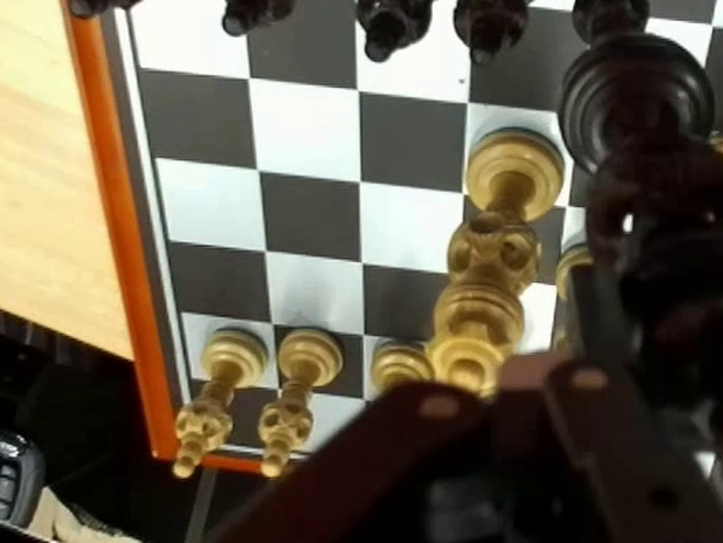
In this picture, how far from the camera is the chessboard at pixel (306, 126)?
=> About 14.7 in
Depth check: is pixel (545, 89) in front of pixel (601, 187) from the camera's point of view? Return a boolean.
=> False
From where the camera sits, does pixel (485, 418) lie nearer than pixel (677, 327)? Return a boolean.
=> True
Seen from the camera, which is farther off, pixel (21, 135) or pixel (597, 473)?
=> Pixel (21, 135)
